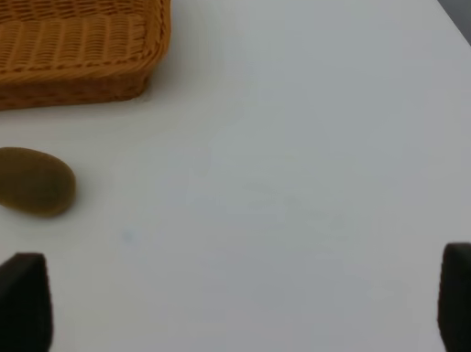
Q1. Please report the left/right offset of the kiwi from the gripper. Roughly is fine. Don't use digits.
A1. Fifteen centimetres to the left

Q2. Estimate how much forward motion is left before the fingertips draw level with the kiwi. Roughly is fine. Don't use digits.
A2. Twenty-nine centimetres

